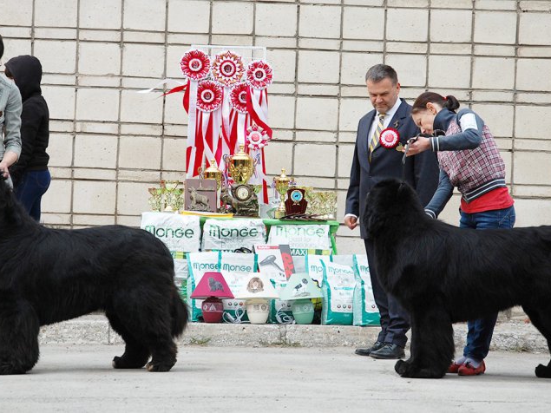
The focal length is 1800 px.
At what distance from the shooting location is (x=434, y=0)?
15.8 m

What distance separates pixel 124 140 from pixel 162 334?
6390 mm

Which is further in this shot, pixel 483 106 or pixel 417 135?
pixel 483 106

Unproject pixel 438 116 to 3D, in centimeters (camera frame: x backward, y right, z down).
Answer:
(-1031, 93, -51)

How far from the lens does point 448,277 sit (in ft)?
30.5

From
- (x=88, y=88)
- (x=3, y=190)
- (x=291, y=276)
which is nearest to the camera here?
(x=3, y=190)

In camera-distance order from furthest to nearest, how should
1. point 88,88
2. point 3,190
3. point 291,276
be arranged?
1. point 88,88
2. point 291,276
3. point 3,190

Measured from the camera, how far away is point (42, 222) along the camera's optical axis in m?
15.6

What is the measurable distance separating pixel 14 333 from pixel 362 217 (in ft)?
7.24

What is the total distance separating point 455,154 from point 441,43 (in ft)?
18.5

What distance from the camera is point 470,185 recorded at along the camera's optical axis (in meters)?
10.2

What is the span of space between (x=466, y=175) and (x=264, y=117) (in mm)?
4663

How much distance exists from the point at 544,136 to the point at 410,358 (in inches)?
258

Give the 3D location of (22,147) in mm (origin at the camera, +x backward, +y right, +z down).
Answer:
(-10679, -1503, -353)

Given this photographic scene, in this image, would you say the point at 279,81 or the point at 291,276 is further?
the point at 279,81

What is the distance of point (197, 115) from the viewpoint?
14.6m

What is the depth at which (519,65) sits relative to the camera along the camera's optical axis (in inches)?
619

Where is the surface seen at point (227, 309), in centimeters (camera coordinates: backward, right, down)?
(-1311, -35, 75)

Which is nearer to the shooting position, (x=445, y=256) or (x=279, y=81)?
(x=445, y=256)

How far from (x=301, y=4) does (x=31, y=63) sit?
199 inches

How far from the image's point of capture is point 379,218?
9578mm

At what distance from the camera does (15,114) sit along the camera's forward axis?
32.9ft

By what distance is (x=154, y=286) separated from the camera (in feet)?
31.0
